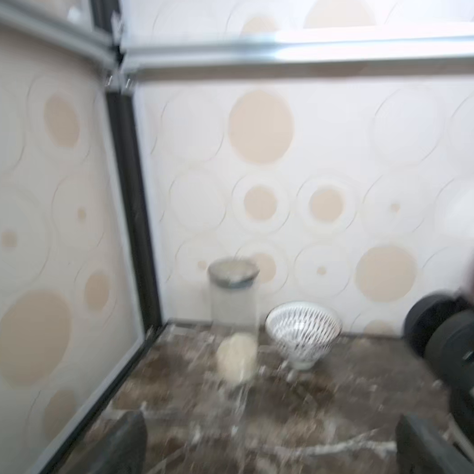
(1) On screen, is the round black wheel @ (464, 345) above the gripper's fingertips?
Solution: Yes.
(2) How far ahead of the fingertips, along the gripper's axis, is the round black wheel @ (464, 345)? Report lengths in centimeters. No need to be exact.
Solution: Approximately 10 cm.
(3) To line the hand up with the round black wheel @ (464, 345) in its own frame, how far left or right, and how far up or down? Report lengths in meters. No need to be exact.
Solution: Right: 0.14 m and down: 0.06 m.
